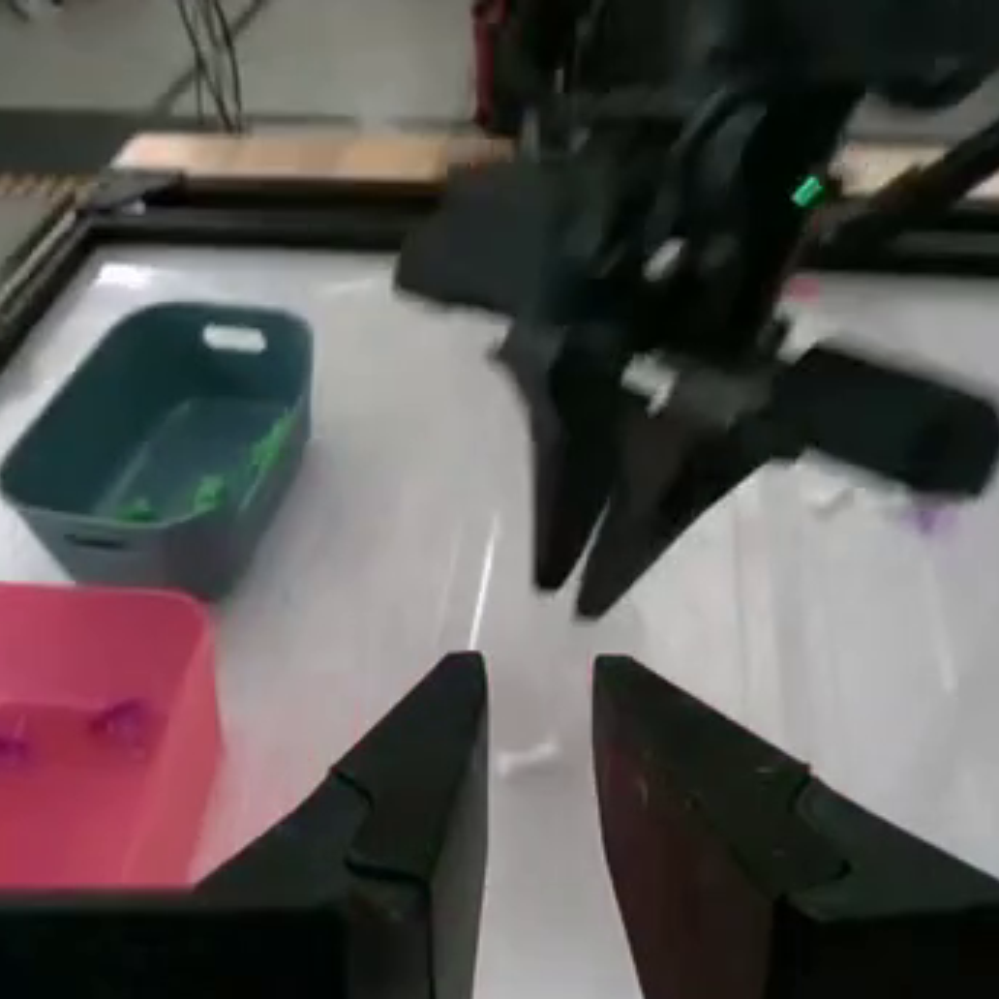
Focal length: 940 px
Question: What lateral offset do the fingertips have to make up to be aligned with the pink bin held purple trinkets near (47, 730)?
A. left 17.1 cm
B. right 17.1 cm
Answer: A

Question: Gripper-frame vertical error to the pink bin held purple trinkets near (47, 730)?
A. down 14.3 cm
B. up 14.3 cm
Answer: A

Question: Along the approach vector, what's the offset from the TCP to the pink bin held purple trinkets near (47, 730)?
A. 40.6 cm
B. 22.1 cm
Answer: B

